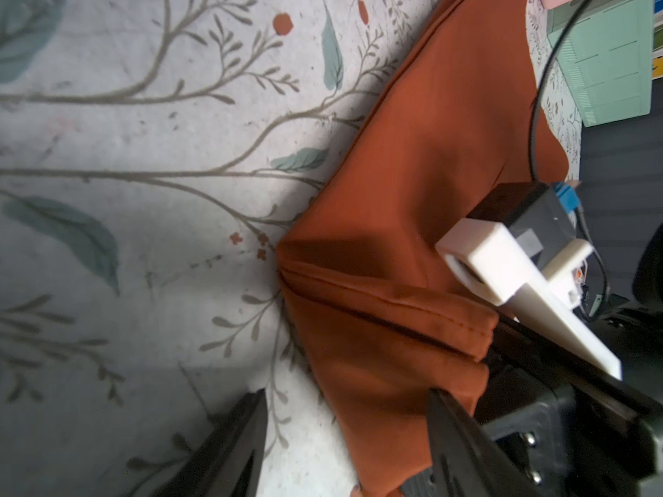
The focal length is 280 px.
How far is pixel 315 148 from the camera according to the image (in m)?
0.114

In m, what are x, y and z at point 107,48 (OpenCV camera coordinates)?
(-0.056, -0.047, 0.071)

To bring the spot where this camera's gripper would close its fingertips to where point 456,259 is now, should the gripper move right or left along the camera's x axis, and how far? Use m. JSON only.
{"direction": "right", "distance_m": 0.053}

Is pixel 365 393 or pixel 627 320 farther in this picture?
pixel 627 320

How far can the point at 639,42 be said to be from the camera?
0.330m

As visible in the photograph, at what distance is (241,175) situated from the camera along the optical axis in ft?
0.310

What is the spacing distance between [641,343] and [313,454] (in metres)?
0.182

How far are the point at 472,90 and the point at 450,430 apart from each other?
0.639 feet

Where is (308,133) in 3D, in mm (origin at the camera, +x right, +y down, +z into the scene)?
(-9, -43, 111)

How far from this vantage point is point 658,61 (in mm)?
435

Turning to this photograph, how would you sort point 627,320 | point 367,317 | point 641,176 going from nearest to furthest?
point 367,317 < point 627,320 < point 641,176

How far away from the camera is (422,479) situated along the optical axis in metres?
0.122

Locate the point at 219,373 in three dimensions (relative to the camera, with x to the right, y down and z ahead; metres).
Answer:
(-0.036, 0.038, 0.092)

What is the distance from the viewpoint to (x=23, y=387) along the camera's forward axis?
0.212ft

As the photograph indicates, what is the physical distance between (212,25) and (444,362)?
0.403 ft

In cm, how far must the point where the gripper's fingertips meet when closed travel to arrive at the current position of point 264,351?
3.3

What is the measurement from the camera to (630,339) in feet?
0.485

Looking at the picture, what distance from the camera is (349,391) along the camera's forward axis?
10.4 cm

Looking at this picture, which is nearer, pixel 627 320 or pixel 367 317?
pixel 367 317

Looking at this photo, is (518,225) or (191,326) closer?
(191,326)

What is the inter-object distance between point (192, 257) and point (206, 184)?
21 mm

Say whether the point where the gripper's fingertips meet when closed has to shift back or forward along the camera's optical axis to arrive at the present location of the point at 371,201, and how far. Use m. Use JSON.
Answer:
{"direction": "forward", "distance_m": 0.036}

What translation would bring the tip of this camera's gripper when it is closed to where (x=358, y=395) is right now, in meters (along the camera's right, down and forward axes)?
(0.006, 0.001, 0.009)

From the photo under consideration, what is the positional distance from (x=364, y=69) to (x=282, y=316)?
111 millimetres

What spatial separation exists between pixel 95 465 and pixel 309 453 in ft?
0.240

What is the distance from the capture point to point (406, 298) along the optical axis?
91mm

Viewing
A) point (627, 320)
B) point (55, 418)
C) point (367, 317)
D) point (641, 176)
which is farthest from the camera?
point (641, 176)
